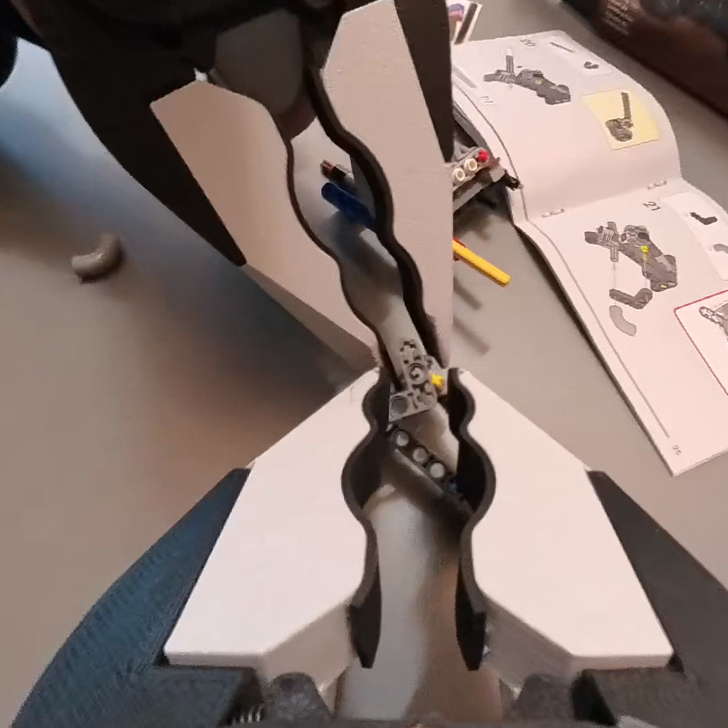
**From the camera's point of view, which is nearer: the spot at (534, 259) or the spot at (396, 557)?**
The spot at (396, 557).

**How do the spot at (525, 73) and the spot at (442, 244) compare, which is closer to the camera?**
The spot at (442, 244).

**Camera distance of the spot at (682, 33)?**
Approximately 0.276 metres.

